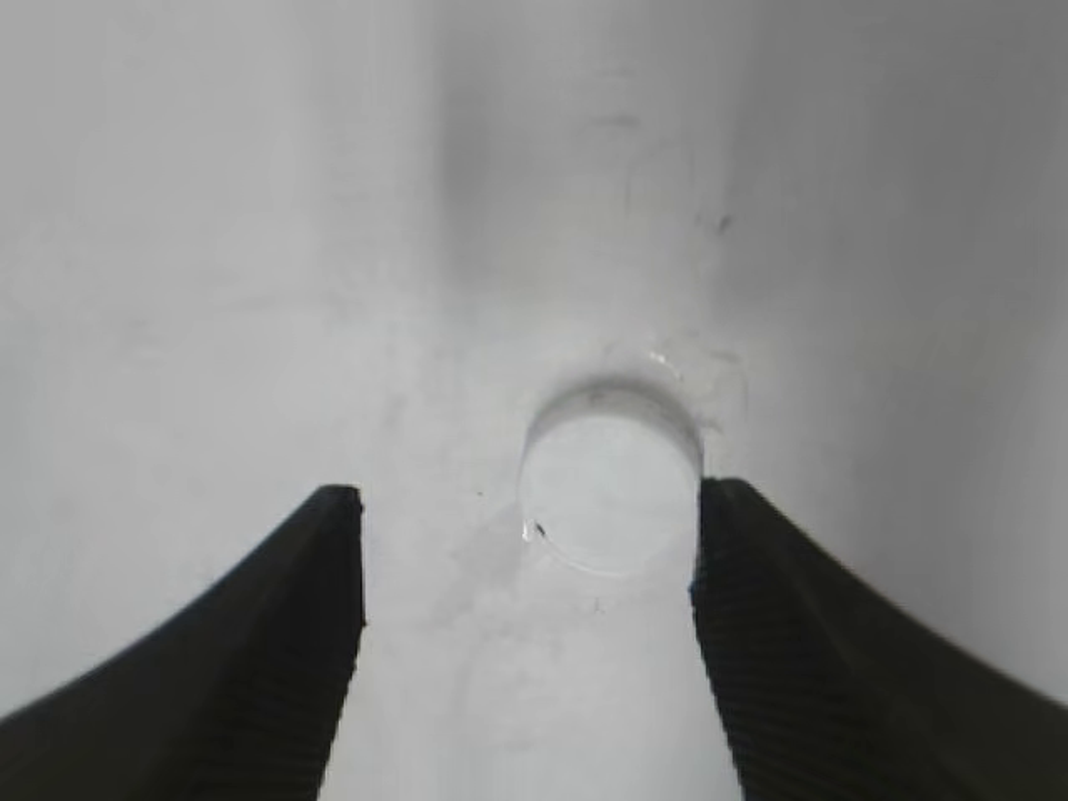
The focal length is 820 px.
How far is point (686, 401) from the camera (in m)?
0.165
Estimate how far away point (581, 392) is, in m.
0.167
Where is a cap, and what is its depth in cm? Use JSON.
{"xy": [608, 479], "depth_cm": 16.5}
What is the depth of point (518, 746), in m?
0.206
